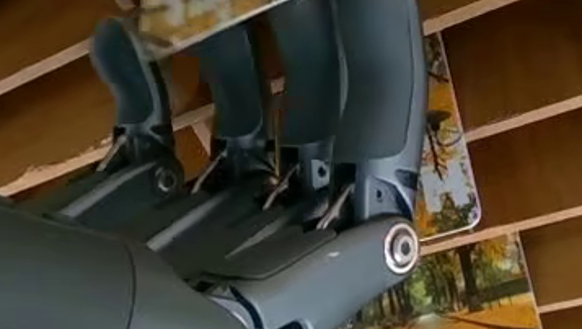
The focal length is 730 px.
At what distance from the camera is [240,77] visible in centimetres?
16.7

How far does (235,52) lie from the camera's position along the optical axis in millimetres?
166

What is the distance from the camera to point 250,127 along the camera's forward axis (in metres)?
0.168

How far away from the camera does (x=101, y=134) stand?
192 millimetres

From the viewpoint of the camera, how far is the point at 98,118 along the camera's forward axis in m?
0.197

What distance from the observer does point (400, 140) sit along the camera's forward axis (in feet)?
0.455
